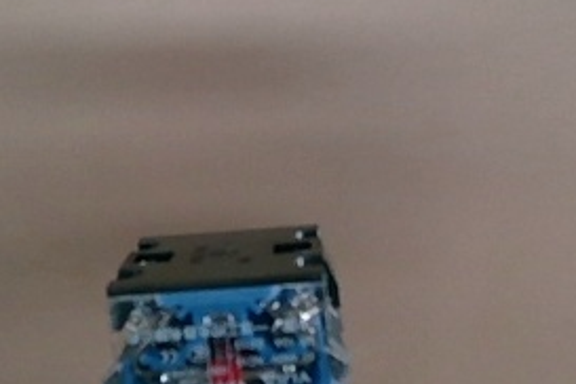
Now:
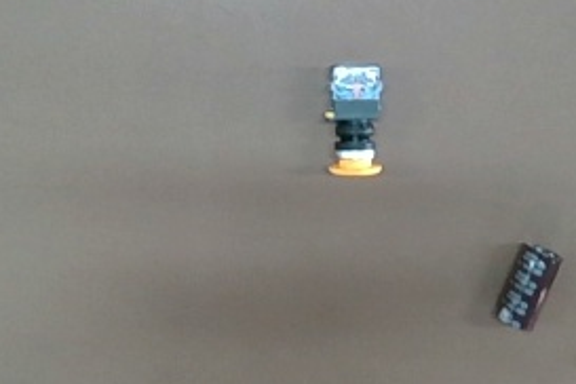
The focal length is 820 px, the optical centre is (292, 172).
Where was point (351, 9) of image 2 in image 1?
out of view
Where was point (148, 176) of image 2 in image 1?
[380, 328]
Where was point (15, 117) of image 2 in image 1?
hidden
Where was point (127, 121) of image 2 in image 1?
[355, 260]
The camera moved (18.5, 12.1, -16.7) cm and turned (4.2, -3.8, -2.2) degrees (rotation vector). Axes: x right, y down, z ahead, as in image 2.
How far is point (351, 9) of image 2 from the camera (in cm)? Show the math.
Match in image 1: out of view, so can't triangulate
Depth ≈ 59.7 cm
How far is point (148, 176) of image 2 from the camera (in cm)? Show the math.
Match in image 1: (380, 328)
Lens distortion: small
Corrected for the turn = (380, 328) rotated by (-4.2, 3.8, 2.2) degrees = (430, 397)
Shift in x = 430 - 148 = 282 px
Pixels from centre = 430 - 292 = 138 px
Depth = (focal length * move right - pixels from centre * move ahead) / shift = (820 * 18.5 - 138 * (-16.7)) / 282 = (15170 - (-2304.6)) / 282 = 17474.6 / 282 = 62.0 cm
